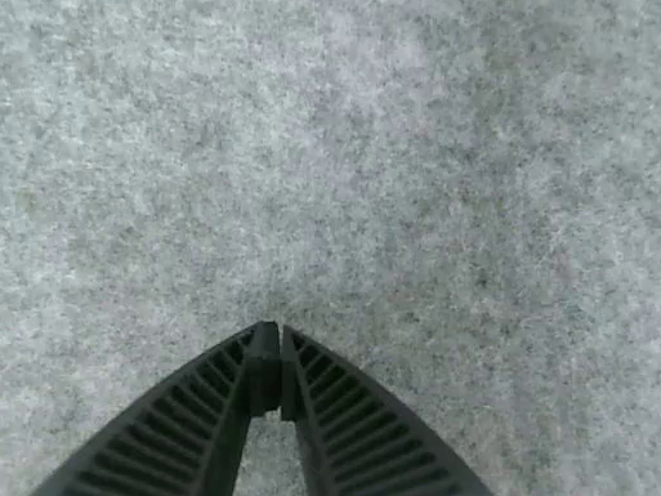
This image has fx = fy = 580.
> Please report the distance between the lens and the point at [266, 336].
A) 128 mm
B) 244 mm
A
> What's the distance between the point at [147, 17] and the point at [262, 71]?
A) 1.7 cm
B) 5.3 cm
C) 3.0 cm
C
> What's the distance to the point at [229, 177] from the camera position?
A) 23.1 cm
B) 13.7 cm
B
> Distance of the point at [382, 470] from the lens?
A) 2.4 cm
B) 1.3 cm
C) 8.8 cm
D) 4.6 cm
C
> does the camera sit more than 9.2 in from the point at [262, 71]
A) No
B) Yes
A
